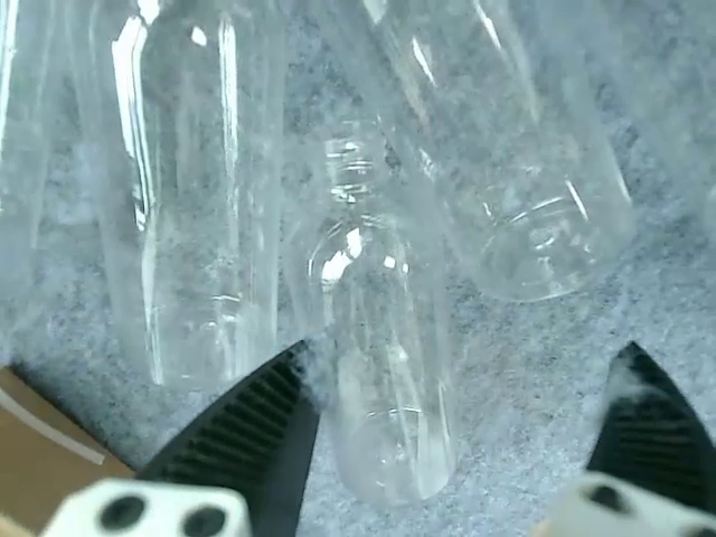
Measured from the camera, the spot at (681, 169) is 5.4 inches away.
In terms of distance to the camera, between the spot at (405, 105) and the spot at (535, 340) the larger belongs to the spot at (535, 340).
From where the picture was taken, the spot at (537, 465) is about 8.1 inches away.
